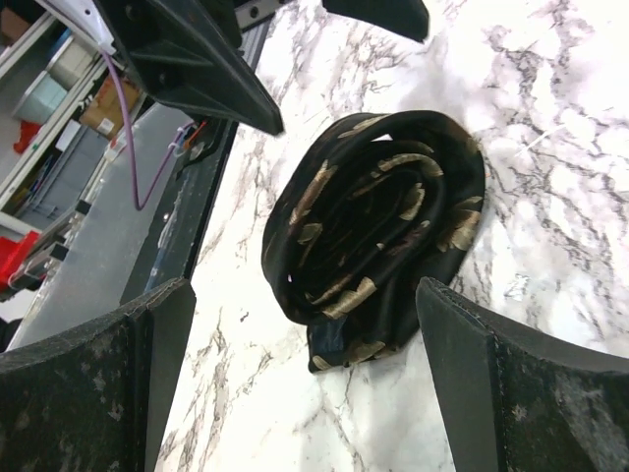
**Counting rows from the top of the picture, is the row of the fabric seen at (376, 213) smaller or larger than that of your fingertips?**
Smaller

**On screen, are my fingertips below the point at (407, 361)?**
No

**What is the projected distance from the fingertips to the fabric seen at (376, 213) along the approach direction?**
1.8 inches

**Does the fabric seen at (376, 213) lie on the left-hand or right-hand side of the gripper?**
Right

